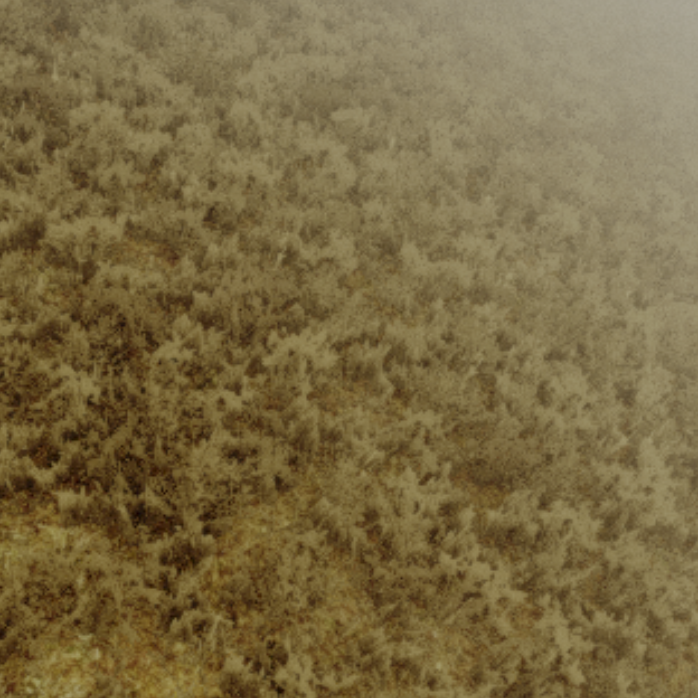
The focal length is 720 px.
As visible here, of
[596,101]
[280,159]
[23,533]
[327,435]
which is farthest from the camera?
[596,101]

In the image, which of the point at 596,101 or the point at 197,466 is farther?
the point at 596,101

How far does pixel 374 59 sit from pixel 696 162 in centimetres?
614

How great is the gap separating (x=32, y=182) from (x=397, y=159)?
14.1 ft

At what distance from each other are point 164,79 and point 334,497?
5.38 meters

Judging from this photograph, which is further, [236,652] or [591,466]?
[591,466]

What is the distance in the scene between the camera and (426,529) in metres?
5.36

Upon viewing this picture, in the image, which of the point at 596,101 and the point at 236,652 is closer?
the point at 236,652

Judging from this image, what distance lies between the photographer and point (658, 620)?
5.47 meters

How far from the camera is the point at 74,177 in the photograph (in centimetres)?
736

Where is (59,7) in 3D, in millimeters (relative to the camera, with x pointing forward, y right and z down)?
(8602, -3224, -3884)

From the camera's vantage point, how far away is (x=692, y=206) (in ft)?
37.1

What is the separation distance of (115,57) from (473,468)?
6.46 m

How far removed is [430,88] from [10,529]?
8.84 metres

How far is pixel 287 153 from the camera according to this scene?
28.2ft

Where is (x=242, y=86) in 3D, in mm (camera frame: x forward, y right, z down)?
(9058, -1253, -3250)

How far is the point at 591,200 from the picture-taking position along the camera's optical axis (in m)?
10.1

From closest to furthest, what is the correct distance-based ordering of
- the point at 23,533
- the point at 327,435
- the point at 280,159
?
1. the point at 23,533
2. the point at 327,435
3. the point at 280,159

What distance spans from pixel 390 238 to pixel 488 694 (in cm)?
496

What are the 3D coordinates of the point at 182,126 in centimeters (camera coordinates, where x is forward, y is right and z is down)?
(846, -184, -255)

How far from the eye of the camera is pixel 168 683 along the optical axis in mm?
4332

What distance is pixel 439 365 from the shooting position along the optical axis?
6955 millimetres

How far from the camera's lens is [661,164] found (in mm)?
12107
